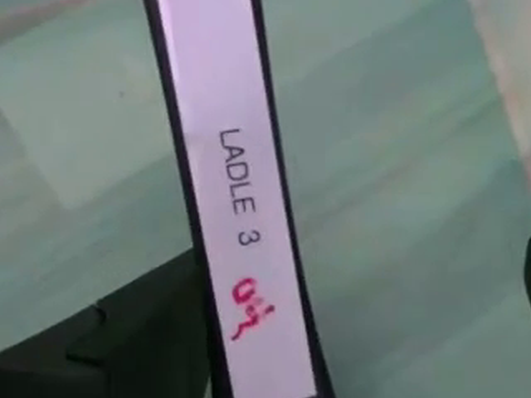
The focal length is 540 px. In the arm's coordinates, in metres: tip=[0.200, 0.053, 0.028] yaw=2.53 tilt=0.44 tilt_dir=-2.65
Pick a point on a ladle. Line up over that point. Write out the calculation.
Ladle: pixel (236, 201)
Where the gripper would land: (336, 243)
Offset right in the picture ≈ -0.030 m
Offset up in the picture ≈ 0.013 m
Picture right, in the arm's axes = (cos(yaw), sin(yaw)) = (cos(2.53), sin(2.53)) = (-0.819, 0.574)
Picture up, in the arm's axes = (-sin(yaw), cos(yaw)) = (-0.574, -0.819)
Move = offset right × picture right + offset up × picture up = -0.030 × (-0.819, 0.574) + 0.013 × (-0.574, -0.819) = (0.017, -0.028) m
Goal = tip + move = (0.200, 0.053) + (0.017, -0.028) = (0.217, 0.025) m
Length of the move = √(0.017² + (-0.028)²) = 0.033 m
Lined up before moving (within 0.02 m)? 0.033 ≥ 0.02, so no
